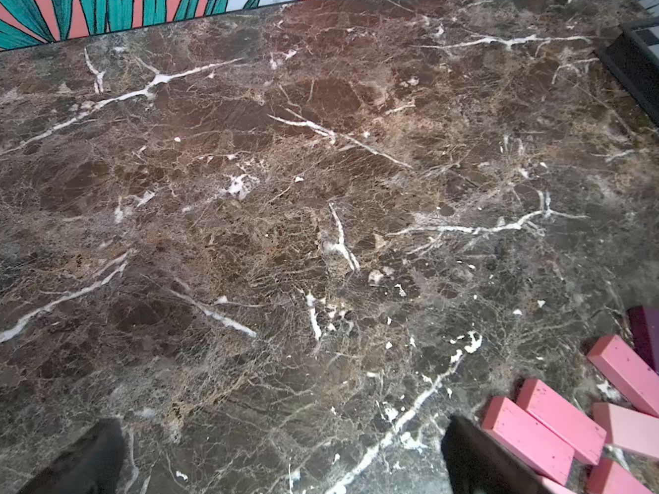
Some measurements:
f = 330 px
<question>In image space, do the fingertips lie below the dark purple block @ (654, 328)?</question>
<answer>Yes.</answer>
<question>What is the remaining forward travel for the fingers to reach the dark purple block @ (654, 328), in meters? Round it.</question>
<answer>0.18 meters.</answer>
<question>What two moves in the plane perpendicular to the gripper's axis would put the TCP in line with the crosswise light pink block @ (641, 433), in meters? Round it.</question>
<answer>Right by 0.29 meters, down by 0.16 meters.</answer>
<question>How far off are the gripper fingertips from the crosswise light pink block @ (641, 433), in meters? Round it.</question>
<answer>0.35 meters.</answer>
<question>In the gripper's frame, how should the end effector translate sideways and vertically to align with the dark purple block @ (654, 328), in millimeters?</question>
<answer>Right by 343 millimeters, down by 114 millimeters.</answer>
